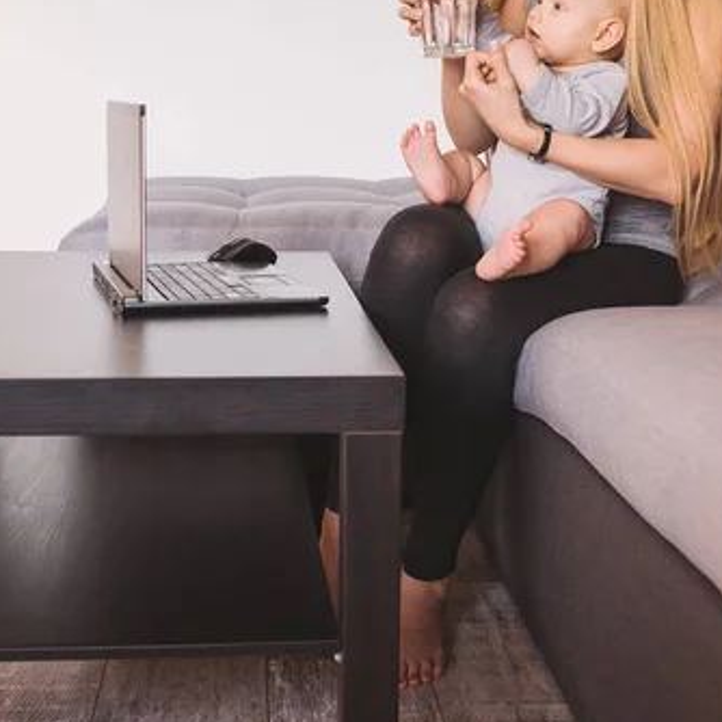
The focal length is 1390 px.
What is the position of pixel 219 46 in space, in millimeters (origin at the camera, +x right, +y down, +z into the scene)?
(-337, -748, 3264)

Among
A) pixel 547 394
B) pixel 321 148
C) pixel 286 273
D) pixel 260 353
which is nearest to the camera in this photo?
pixel 260 353

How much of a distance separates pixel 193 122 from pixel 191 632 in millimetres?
2204

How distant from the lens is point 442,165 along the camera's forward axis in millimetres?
1844

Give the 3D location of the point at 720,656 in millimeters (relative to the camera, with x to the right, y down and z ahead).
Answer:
(261, 213, 1024)

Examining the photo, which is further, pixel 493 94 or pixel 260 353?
pixel 493 94

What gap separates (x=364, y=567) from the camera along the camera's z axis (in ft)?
3.98

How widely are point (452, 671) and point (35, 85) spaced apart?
6.71 feet

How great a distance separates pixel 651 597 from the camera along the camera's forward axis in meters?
1.18

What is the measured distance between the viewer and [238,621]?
50.5 inches

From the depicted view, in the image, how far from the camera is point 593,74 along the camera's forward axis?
1.66 metres

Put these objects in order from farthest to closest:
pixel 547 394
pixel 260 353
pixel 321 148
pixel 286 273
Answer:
pixel 321 148 > pixel 286 273 > pixel 547 394 > pixel 260 353

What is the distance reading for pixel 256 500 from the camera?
1658 millimetres

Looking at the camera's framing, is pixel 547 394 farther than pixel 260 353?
Yes

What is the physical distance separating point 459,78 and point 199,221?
0.56 meters

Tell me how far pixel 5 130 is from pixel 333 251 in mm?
1362

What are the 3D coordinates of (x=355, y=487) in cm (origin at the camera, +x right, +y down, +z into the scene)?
(0, 11, 120)

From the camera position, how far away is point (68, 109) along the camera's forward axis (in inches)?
129

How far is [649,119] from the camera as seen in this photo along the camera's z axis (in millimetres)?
1630

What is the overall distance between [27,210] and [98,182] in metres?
0.19

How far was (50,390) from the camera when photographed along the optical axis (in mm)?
1157

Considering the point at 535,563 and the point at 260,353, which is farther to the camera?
the point at 535,563

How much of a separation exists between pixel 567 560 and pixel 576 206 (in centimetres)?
44
